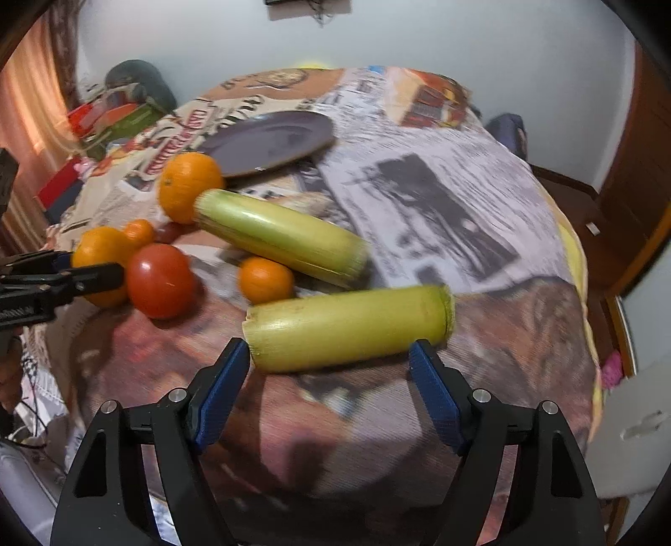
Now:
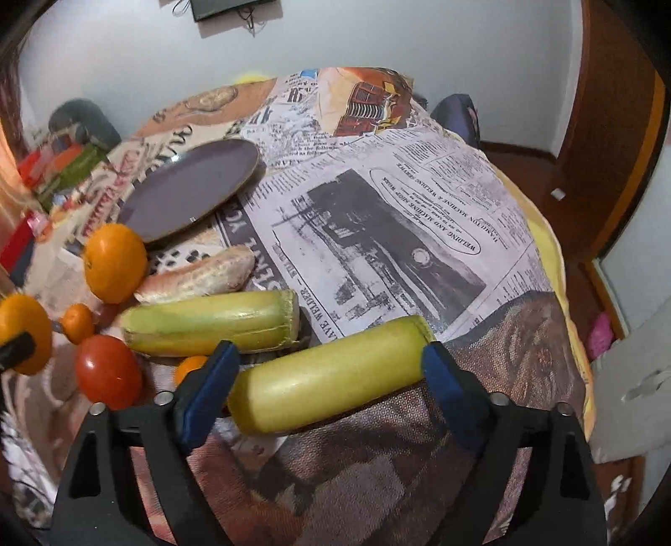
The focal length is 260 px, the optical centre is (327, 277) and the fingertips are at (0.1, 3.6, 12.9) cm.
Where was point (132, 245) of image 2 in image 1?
[214, 172]
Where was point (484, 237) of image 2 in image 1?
[521, 224]
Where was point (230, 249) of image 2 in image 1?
[307, 193]
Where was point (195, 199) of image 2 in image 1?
[270, 153]
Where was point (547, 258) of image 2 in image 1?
[572, 260]
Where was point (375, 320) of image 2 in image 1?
[429, 263]
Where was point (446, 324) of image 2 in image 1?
[486, 277]
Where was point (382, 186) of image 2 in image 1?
[439, 171]
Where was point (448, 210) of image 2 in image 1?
[493, 199]
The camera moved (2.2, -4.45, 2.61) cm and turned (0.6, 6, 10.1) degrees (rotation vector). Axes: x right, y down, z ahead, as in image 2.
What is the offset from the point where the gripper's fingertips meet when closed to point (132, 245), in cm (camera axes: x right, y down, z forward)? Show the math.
Same point in image 1: (214, 172)
Lens distortion: too large to triangulate
Depth by eye ≈ 16.5 cm
Right of the camera ≈ -15.7 cm
Down from the camera ≈ -2.6 cm
From the fingertips = (right, down, depth) - fingertips = (-15.7, -2.6, 16.5) - (0.1, 3.6, 12.9) = (-15.8, -6.2, 3.6) cm
Between the fingers? no
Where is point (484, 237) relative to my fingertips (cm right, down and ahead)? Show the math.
Same point in image 1: (521, 224)
Lens distortion: too large to triangulate
Depth by eye ≈ 18.3 cm
Right of the camera ≈ 12.8 cm
Down from the camera ≈ -3.3 cm
From the fingertips = (right, down, depth) - fingertips = (12.8, -3.3, 18.3) - (0.1, 3.6, 12.9) = (12.7, -6.9, 5.4) cm
Between the fingers? no
